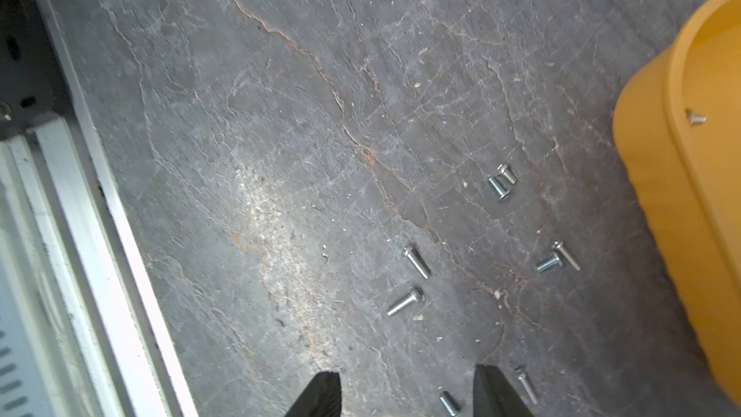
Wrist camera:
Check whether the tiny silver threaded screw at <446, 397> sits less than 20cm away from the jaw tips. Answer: Yes
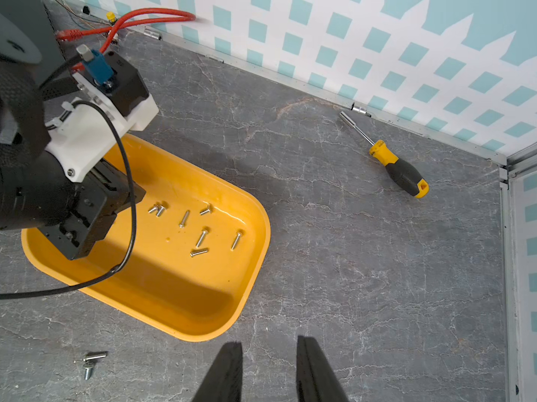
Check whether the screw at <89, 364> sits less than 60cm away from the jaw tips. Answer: Yes
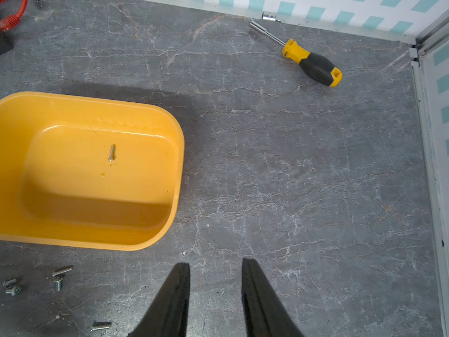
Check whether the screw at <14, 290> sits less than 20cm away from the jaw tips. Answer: No
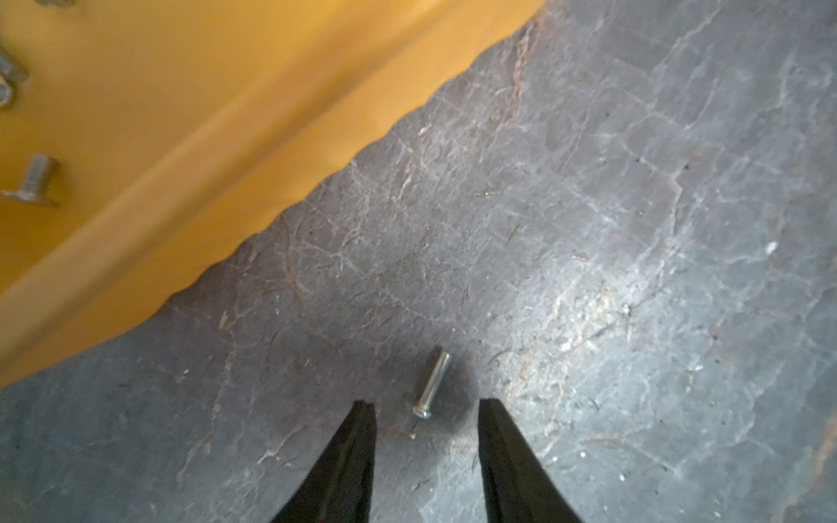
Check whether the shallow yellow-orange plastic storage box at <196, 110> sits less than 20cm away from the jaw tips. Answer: Yes
